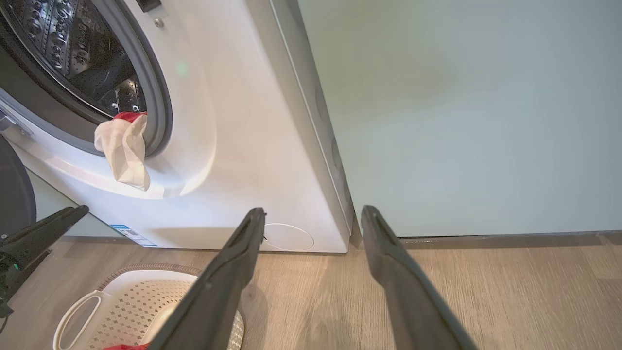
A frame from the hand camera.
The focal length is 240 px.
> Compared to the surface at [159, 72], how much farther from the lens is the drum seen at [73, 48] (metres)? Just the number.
0.185
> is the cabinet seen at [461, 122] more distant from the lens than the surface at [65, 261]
no
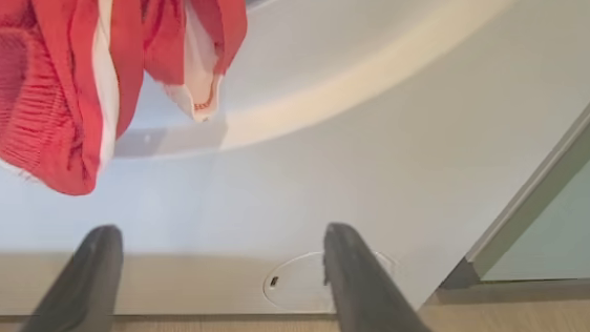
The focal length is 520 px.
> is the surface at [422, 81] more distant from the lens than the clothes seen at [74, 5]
yes
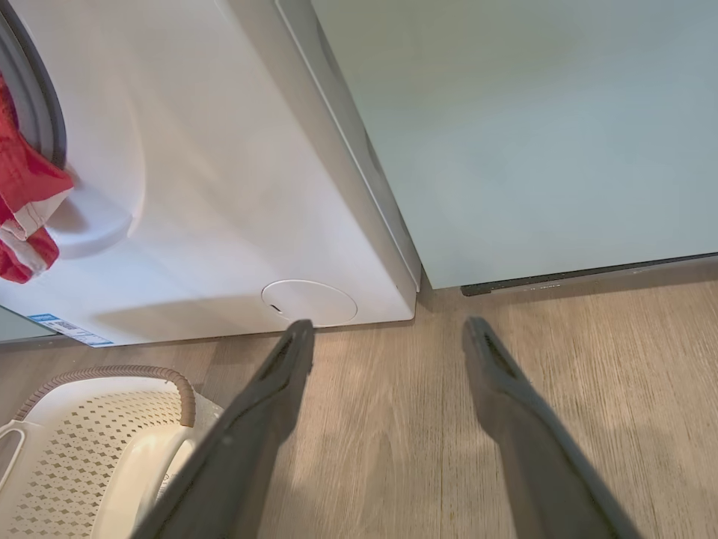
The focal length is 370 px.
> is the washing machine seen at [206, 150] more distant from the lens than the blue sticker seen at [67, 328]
no
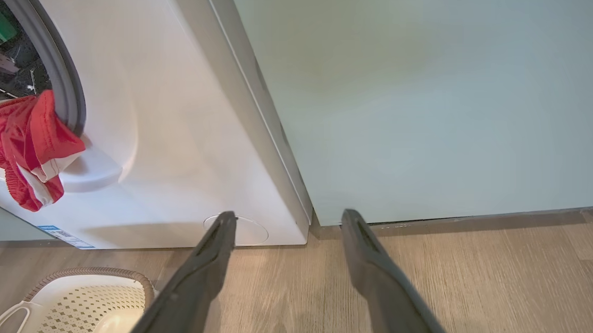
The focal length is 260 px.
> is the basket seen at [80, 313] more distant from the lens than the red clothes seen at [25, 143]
yes
